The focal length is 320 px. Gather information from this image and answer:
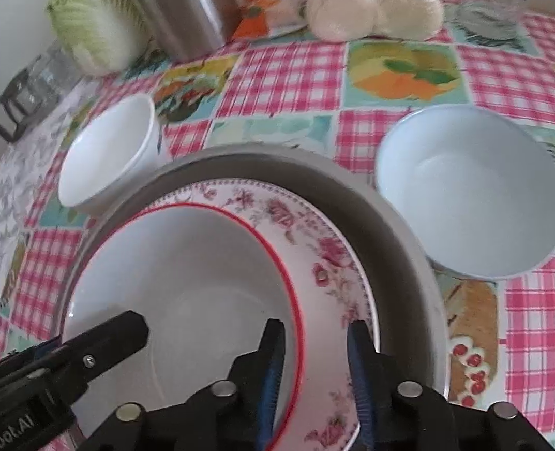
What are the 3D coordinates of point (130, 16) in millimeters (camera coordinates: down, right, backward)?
(-319, -234, -371)

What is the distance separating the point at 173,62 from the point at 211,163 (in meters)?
0.306

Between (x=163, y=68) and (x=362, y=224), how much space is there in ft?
1.317

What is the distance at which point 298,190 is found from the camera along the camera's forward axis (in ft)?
0.542

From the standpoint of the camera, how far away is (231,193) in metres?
0.182

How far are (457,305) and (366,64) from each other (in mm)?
241

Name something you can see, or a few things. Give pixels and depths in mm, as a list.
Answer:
- red-rimmed bowl (183, 305): 175 mm
- floral plate (333, 274): 149 mm

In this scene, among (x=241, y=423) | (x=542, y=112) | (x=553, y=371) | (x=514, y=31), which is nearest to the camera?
(x=241, y=423)

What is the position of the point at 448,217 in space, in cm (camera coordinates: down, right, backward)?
(-0.6, 9.9, -16.7)

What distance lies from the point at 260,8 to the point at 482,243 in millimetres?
353

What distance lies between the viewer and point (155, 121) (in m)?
0.234

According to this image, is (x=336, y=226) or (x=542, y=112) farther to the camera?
(x=542, y=112)

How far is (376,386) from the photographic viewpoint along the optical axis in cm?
7.5

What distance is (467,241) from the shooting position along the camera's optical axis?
157mm

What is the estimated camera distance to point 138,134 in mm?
287

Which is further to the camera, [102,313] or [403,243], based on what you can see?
[102,313]

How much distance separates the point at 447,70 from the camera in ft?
0.825

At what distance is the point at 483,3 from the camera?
0.242m
